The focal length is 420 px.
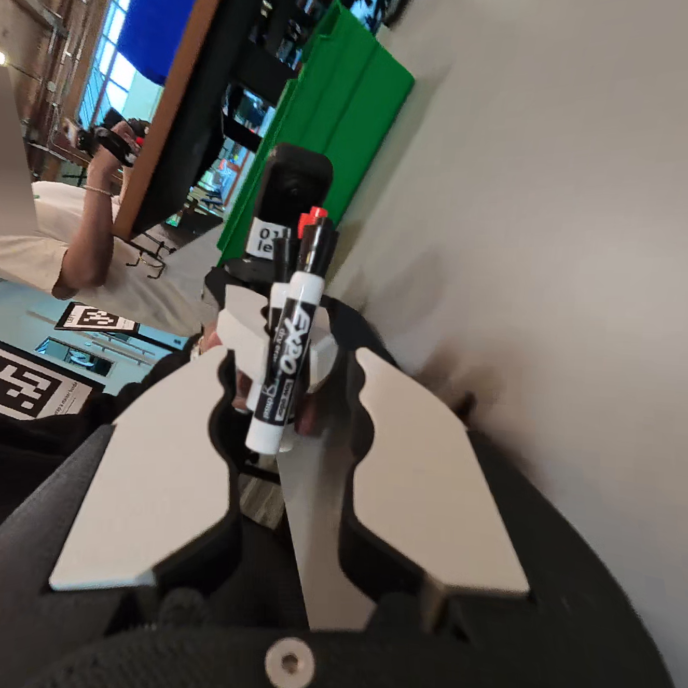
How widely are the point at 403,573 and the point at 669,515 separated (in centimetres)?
8.9

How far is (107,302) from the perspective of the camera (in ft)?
3.389

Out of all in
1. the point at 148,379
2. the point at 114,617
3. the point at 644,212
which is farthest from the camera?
the point at 148,379

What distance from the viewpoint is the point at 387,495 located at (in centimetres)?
7.8

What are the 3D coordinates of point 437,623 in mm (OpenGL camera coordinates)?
(14, -45, -65)

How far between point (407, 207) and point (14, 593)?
1.092 ft

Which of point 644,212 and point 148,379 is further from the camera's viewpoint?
point 148,379

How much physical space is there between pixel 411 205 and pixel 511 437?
0.220 metres

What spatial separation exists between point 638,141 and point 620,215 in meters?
0.033

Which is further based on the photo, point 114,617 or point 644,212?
point 644,212

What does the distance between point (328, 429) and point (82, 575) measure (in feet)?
0.794

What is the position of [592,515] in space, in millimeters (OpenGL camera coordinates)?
(72, -52, -131)

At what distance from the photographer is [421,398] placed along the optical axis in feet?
0.354

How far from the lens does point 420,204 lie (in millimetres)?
324

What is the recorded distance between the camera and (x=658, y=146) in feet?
0.566

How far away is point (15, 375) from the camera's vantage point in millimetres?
844

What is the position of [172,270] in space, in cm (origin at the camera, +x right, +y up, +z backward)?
(-35.6, 14.5, -82.4)

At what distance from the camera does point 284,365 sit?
205 mm

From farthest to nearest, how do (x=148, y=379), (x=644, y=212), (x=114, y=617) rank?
(x=148, y=379), (x=644, y=212), (x=114, y=617)

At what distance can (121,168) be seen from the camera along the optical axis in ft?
3.167

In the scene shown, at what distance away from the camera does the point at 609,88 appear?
209 millimetres

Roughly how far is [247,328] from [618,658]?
0.187 m
